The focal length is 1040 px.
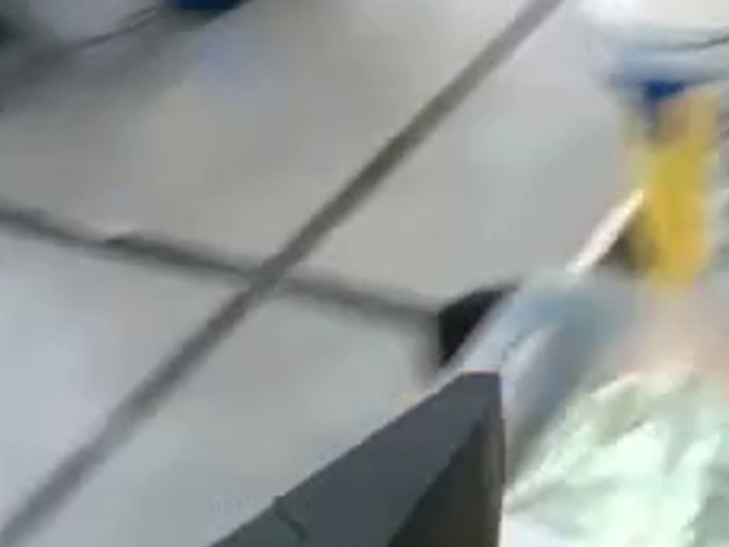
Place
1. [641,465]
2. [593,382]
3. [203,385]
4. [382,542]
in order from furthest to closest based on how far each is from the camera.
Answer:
[203,385] → [593,382] → [641,465] → [382,542]

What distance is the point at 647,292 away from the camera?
0.551 m

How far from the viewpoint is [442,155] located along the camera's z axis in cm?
241.4

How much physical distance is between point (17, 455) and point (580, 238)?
1.109m

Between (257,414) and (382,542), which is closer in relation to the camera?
(382,542)

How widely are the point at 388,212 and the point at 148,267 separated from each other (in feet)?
1.785

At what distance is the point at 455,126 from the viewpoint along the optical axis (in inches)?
98.52

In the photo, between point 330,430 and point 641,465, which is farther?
point 330,430

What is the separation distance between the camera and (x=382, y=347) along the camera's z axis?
195.4cm

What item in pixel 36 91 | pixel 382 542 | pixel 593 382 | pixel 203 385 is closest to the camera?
pixel 382 542

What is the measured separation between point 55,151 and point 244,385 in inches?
51.45

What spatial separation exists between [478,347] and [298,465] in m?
1.338

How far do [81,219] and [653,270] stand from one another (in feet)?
7.549

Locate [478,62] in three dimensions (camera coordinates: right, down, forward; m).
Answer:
(0.299, -0.552, 2.719)

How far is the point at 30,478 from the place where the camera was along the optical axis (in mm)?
2028

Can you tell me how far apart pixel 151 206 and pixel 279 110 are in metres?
0.428

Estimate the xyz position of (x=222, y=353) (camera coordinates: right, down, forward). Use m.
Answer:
(-0.257, 0.152, 2.111)

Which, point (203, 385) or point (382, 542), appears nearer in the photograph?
point (382, 542)

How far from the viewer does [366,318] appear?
6.689 ft

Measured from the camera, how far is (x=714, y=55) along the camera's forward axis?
44.0cm

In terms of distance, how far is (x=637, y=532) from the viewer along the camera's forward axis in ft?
1.320

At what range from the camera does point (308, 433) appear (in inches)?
72.72

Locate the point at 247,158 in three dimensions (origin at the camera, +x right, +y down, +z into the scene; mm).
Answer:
(-269, -284, 2691)
